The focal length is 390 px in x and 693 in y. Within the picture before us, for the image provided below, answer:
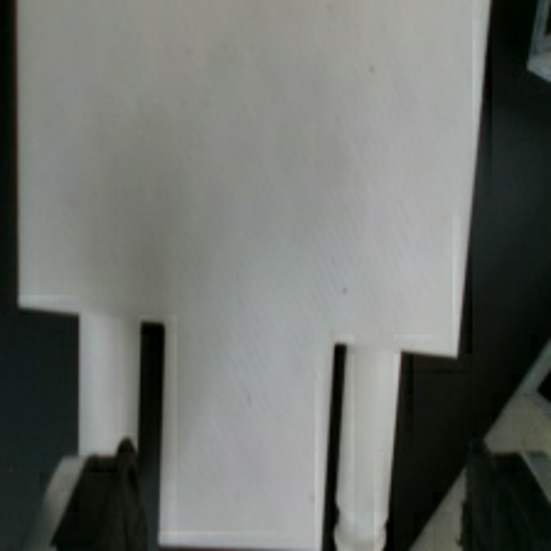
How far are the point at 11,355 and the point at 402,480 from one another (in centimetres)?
12.3

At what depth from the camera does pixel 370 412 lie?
0.115m

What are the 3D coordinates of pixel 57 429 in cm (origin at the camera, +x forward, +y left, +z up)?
(11.7, 6.6, -2.7)

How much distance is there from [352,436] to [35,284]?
9.0cm

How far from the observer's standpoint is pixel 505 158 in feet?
0.401

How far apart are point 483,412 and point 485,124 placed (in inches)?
2.09

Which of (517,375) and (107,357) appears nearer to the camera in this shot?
(107,357)

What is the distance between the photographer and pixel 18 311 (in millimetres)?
112

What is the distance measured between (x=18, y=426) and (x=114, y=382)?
34 millimetres

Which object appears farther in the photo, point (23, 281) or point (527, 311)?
point (527, 311)

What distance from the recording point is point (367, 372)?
0.113m

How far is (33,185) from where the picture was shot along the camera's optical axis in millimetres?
97

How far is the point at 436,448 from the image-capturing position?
13.0 cm

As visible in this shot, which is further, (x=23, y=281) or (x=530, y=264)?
(x=530, y=264)

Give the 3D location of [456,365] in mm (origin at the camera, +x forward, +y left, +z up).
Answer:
(128, -58, -17)

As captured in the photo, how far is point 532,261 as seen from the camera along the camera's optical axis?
127 millimetres

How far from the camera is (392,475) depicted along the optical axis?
12.9cm

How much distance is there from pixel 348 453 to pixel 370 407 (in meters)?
0.011

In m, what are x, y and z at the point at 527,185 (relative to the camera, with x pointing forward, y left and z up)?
(0.124, -0.079, 0.015)

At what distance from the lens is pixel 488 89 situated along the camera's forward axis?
120 mm
